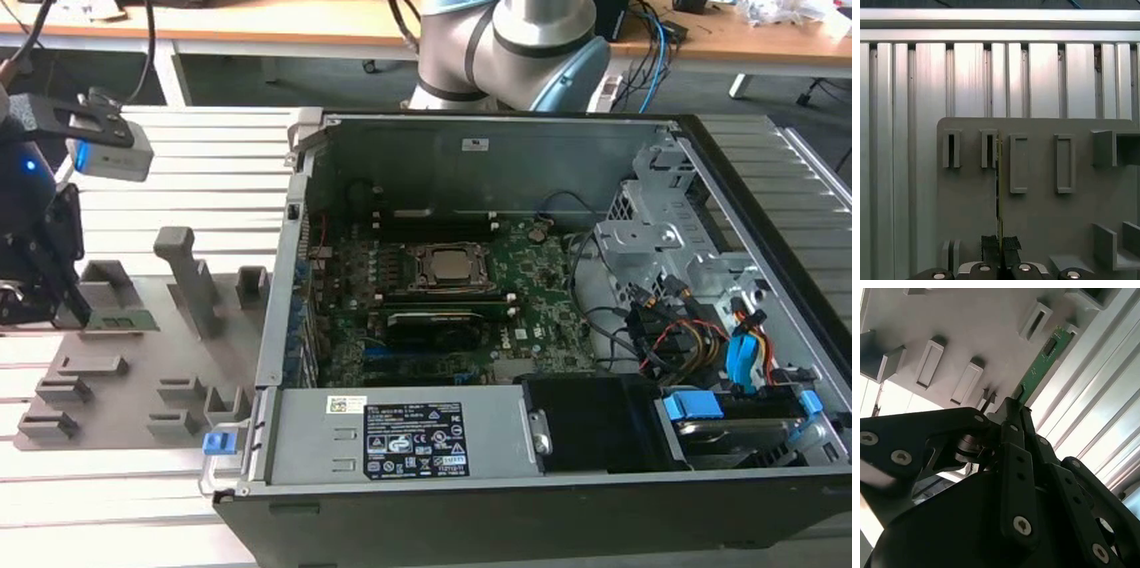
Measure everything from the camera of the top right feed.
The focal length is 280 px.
At what distance from the camera does the surface at (956, 40) appear? Measure in centimeters. -> 29.0
How far from the surface at (1035, 11) is the grey slotted holder plate at (1044, 215)? Measure in centimeters. -> 21.5
From this vantage point, how far off is the grey slotted holder plate at (1044, 215)? Measure in centimeters. -> 28.5
So how far away from us is the surface at (868, 201) in this picture? Measure in centimeters. -> 27.3
Estimate depth: the surface at (1109, 37). Measure in centimeters. -> 30.6
depth of the surface at (925, 89)
Measure in centimeters. -> 28.4
The surface at (865, 55) is how far from the camera? Measure in centimeters. -> 27.9
